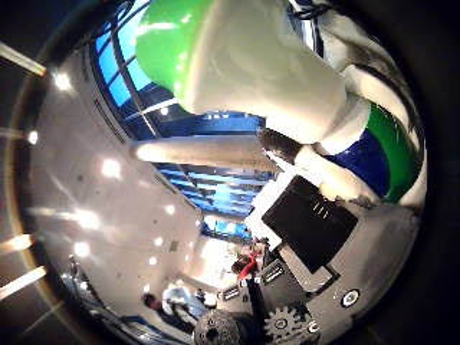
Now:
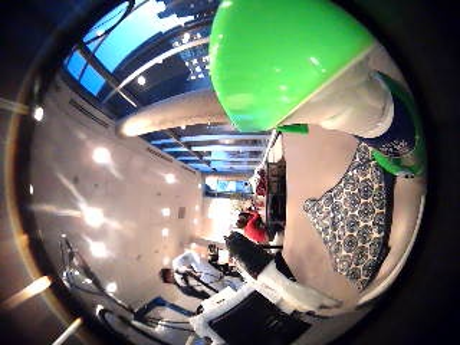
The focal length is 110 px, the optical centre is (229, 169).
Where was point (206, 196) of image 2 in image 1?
[202, 234]
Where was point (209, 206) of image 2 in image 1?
[203, 245]
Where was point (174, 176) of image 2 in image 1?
[174, 208]
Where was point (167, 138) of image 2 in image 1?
[176, 170]
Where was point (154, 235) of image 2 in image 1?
[141, 260]
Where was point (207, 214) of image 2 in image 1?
[200, 254]
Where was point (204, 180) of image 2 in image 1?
[203, 218]
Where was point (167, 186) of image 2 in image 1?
[165, 216]
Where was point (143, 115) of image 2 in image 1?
[159, 145]
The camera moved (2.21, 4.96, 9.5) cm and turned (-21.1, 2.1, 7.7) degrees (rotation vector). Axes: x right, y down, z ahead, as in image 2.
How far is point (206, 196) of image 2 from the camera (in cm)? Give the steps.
Match in image 1: (202, 234)
Lens distortion: too large to triangulate
Estimated depth: about 679.5 cm
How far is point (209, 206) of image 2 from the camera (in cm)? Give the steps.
Match in image 1: (203, 245)
Lens distortion: too large to triangulate
Estimated depth: about 649.5 cm
